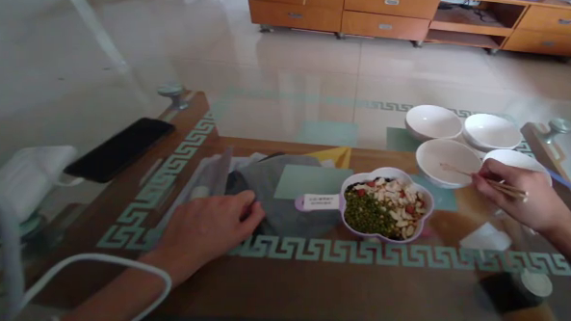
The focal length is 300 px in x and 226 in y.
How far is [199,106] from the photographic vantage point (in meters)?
0.854

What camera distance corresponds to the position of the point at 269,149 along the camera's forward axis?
1.065m

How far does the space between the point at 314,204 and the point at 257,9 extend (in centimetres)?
165.9

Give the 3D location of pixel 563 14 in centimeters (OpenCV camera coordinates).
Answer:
(153.4, -102.5, 114.3)

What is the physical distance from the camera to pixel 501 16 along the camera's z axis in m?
1.458

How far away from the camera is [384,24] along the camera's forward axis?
146.4 centimetres

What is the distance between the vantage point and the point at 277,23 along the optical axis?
1.651 meters

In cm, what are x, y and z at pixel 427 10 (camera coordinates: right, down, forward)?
(74.5, -107.0, 132.5)

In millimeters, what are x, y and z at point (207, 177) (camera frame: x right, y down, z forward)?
(-199, 48, 970)

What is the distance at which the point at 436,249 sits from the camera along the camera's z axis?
1.546 feet

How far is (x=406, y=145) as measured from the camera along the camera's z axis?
619 mm

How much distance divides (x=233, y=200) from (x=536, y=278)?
1.826 ft

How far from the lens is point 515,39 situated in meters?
1.362

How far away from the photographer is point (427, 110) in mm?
569
